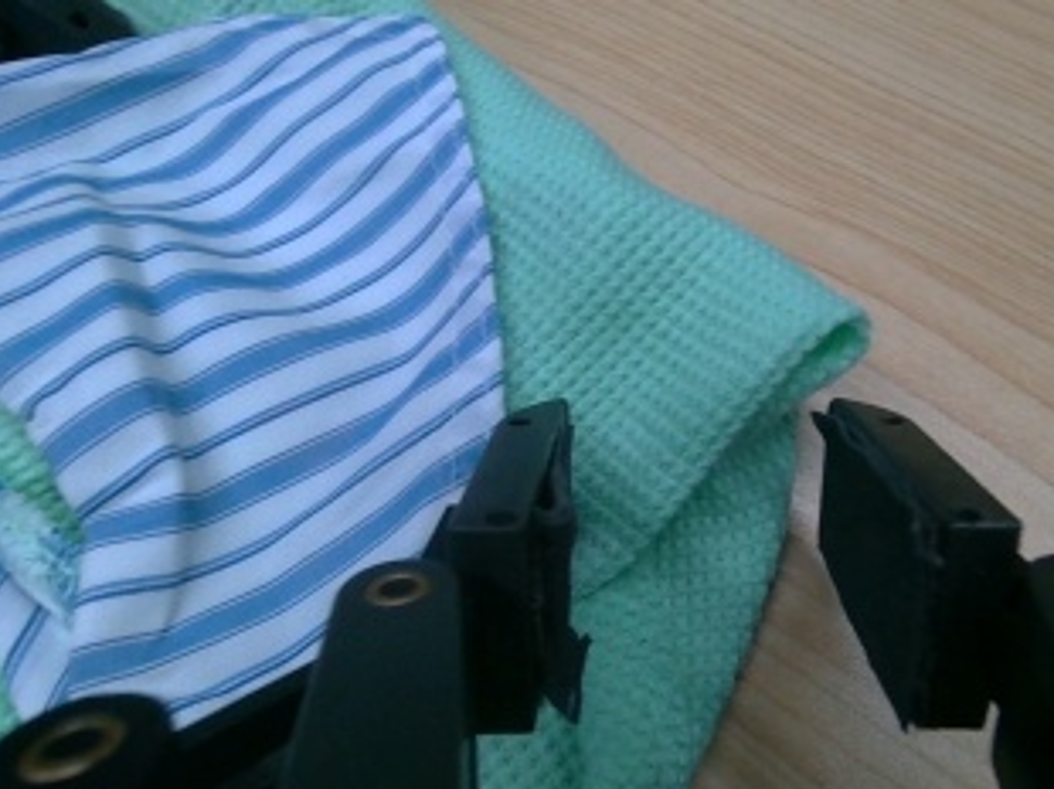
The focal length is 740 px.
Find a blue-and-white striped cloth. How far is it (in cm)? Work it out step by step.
Position in the image: (202, 246)
Endpoints: (11, 409), (495, 315)
Span in the image = √((495 − 11)² + (409 − 315)²) = 493 px
True span ≈ 7.3 cm
Depth = focal length × true span ÷ span in the image = 740 × 7.3 ÷ 493 = 11.0 cm
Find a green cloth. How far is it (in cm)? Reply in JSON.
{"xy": [674, 328], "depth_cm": 9.8}
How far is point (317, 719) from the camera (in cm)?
5.0
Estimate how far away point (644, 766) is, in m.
0.083
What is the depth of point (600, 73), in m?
0.161
